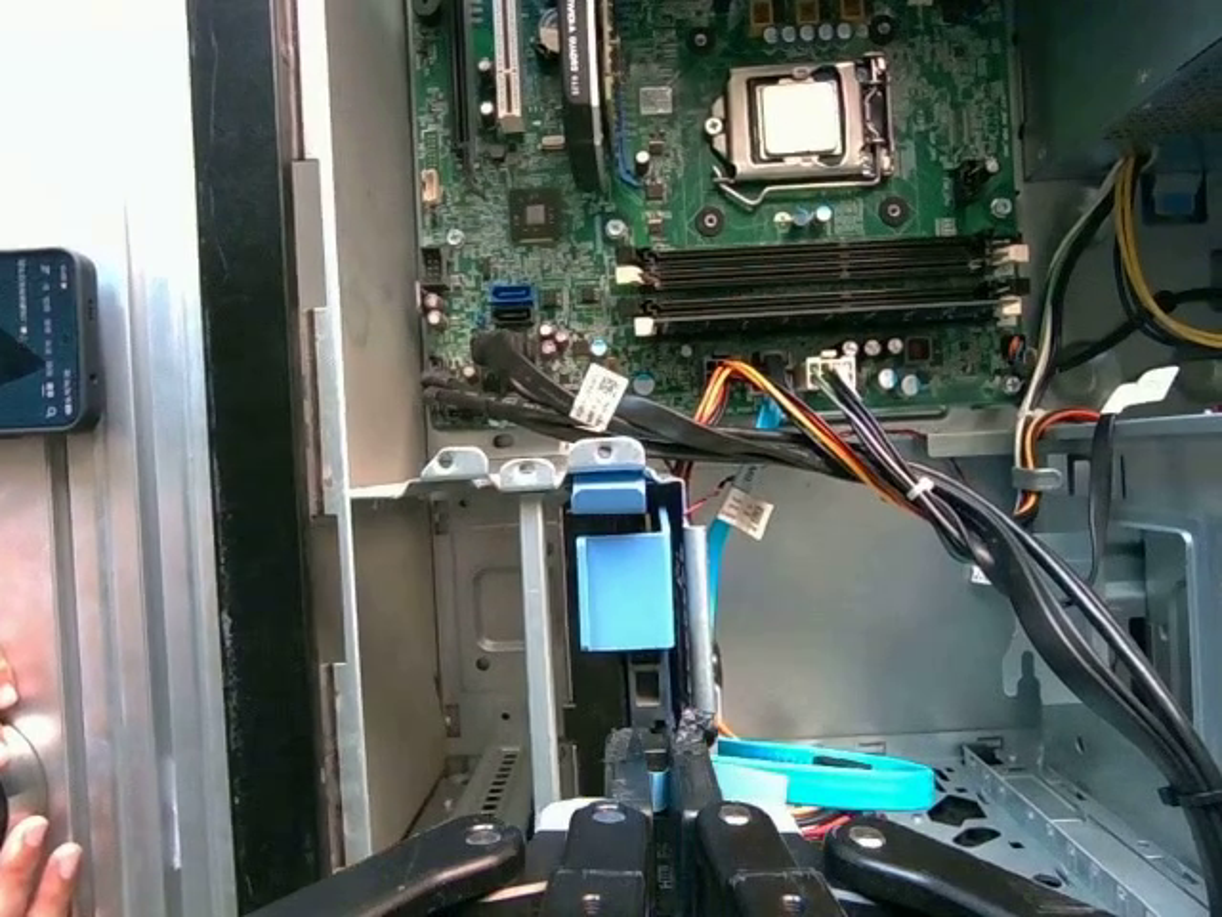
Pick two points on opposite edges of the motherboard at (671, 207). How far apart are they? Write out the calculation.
True span ≈ 24.3 cm
Opposite edges: (419, 207), (1016, 207)
Span in pixels = 1016 − 419 = 597 px
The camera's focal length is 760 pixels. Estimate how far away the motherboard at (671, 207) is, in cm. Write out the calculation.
Distance from the camera = focal length × true span ÷ span in pixels = 760 × 24.3 ÷ 597 = 30.9 cm
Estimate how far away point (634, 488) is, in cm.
16.6
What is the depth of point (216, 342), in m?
0.154
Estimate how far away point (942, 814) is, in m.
0.275
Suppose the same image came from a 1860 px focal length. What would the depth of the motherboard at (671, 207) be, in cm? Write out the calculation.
Distance from the camera = focal length × true span ÷ span in pixels = 1860 × 24.3 ÷ 597 = 75.7 cm
